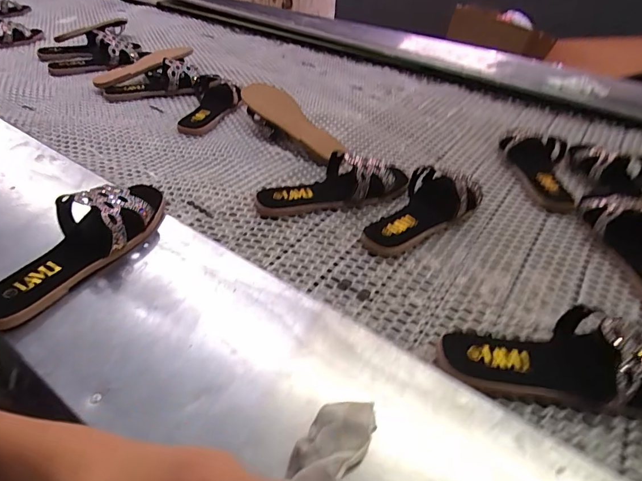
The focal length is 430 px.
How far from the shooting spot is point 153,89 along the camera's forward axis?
3.166ft

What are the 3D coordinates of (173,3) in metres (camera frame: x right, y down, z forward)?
(-0.587, -0.940, 1.610)

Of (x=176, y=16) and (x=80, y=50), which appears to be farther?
(x=176, y=16)

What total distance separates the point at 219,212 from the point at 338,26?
3.208ft

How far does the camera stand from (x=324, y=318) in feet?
1.525

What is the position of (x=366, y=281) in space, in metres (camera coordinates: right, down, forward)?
(0.056, 0.050, 0.544)

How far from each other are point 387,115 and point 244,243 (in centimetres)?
52.5

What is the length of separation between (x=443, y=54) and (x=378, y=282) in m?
0.908

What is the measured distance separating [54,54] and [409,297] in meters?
1.164

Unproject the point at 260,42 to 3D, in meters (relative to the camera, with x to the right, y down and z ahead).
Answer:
(-0.202, -0.649, 1.359)

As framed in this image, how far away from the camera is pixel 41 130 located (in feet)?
2.495

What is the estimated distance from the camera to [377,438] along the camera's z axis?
36.9 centimetres

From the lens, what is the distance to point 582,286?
1.838ft

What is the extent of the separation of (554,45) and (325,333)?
2063 mm

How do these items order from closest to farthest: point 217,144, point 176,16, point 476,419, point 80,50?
point 476,419 → point 217,144 → point 80,50 → point 176,16

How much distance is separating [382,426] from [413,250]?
0.262 meters

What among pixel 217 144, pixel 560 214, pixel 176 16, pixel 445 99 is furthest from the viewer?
pixel 176 16

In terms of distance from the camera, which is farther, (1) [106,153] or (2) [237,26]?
(2) [237,26]

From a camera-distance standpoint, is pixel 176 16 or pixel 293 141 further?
pixel 176 16

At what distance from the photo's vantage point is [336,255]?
57.4 centimetres

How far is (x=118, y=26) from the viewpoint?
1.269m

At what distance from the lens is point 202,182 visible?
0.670 meters

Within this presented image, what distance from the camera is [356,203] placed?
0.648 meters
